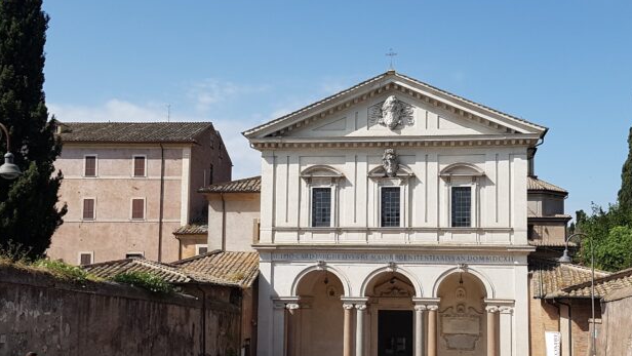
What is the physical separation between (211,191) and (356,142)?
8679 mm

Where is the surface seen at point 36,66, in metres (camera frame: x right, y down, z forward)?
(-8.53, -3.41, 25.17)

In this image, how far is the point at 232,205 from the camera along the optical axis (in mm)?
36135

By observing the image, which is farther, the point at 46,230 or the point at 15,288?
the point at 46,230

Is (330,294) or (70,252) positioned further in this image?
(70,252)

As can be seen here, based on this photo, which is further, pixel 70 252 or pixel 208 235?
pixel 70 252

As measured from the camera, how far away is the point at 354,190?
99.5ft

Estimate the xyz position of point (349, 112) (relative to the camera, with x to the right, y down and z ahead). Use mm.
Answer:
(1304, -2534, 30793)

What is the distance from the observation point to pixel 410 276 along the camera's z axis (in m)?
29.5

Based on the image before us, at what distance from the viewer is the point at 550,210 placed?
46.5 m

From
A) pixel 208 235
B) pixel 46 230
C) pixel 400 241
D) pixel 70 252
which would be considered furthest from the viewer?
pixel 70 252

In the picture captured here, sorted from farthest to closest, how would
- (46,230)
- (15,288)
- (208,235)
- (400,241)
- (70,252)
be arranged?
(70,252) → (208,235) → (400,241) → (46,230) → (15,288)

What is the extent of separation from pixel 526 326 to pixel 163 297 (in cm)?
1457

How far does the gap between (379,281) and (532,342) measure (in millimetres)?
6691

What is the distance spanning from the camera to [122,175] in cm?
4324

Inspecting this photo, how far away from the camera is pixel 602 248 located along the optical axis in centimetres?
4154

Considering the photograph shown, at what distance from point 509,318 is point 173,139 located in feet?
70.6

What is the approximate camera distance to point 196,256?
1295 inches

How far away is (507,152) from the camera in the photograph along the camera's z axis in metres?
29.5

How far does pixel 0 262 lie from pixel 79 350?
297 cm

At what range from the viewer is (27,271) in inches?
530

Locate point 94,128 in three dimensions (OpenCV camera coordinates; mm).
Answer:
(-12348, -2742, 45731)

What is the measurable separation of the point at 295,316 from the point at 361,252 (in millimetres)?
4207
